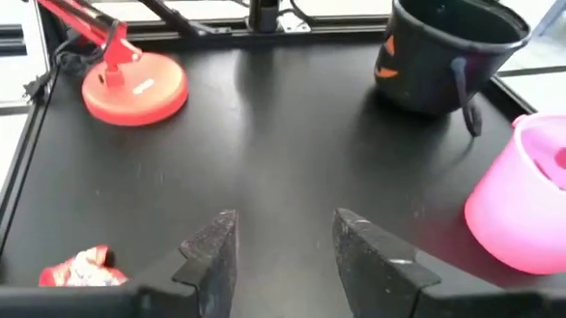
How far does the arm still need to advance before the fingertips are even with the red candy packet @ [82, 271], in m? The red candy packet @ [82, 271]: 0.141 m.
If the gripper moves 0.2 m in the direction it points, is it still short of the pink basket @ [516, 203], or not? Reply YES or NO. NO.
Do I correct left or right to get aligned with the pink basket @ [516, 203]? I'm going with right.
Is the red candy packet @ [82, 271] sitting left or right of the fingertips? Left!
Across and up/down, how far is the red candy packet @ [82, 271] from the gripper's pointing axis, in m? The gripper should go 0.171 m to the left and 0.130 m down.
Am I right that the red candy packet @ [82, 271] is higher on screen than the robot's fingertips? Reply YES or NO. NO.
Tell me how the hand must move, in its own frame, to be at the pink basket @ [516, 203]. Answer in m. The hand-frame displacement from the fingertips to the pink basket @ [516, 203] is 0.238 m to the right, 0.077 m down and 0.173 m forward.
